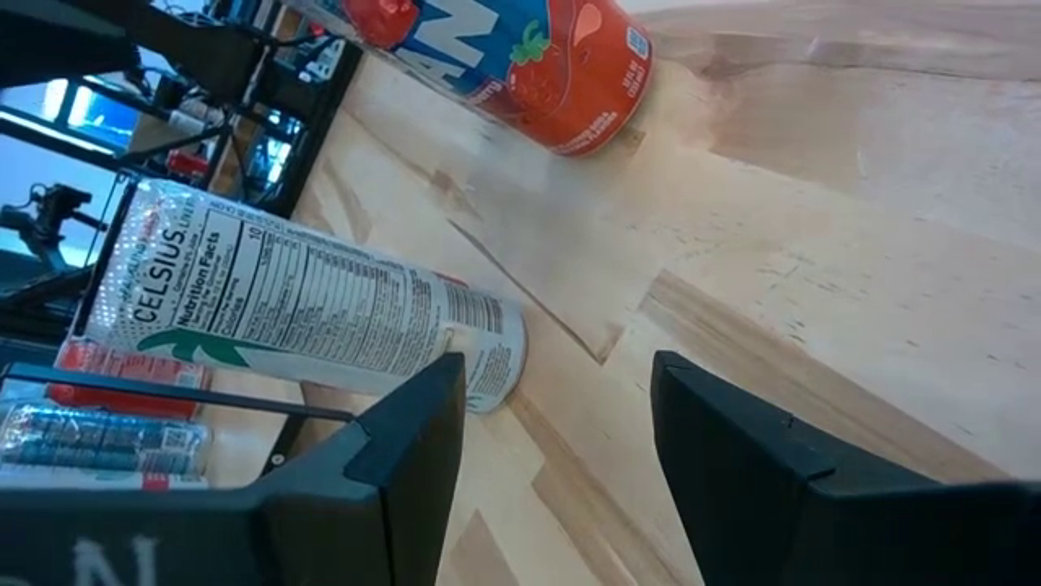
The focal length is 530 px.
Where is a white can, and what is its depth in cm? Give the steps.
Position in the image: (311, 310)
Endpoints: (109, 258), (522, 361)
Span in pixels = √((522 − 109)² + (361 − 258)²) = 426 px
Real span ≈ 15.2 cm
Depth = focal length × real span ÷ span in pixels = 530 × 15.2 ÷ 426 = 18.9 cm
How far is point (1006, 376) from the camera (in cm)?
11.7
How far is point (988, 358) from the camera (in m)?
0.12
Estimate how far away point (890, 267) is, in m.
0.14
